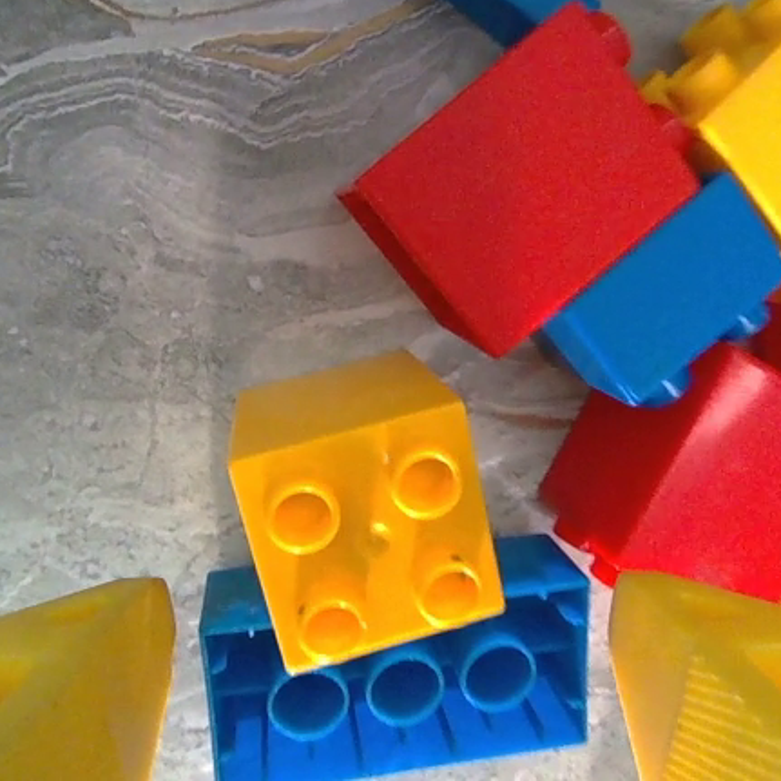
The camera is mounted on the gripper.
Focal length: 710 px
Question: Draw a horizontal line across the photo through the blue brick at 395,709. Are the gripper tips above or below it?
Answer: above

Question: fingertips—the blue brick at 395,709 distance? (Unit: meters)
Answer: 0.04

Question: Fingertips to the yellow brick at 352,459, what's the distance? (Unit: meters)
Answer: 0.02

